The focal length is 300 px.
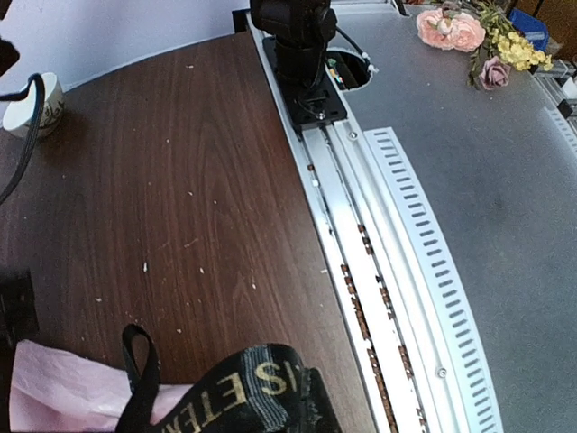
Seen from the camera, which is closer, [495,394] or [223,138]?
[495,394]

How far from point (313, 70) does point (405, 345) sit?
325mm

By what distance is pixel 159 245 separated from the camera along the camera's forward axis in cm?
29.8

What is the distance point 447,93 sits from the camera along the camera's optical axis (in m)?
0.38

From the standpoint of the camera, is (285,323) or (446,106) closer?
(285,323)

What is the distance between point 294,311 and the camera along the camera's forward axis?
0.897ft

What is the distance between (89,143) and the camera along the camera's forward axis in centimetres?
35.3

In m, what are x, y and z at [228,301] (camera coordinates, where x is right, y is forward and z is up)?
(-0.064, 0.277, -0.072)

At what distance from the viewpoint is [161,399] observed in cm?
20.4

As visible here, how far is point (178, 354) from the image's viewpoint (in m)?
0.26

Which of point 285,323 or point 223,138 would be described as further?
point 223,138

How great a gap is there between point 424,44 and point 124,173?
1.636 ft

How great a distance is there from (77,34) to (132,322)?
0.50 m

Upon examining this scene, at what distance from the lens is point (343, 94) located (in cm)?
36.8

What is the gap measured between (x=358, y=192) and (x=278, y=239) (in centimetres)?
9.8

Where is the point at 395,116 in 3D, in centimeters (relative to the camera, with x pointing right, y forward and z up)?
(12.6, 35.5, 13.8)

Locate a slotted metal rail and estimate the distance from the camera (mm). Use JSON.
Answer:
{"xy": [361, 234], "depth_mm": 301}

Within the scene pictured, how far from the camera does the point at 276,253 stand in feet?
0.97
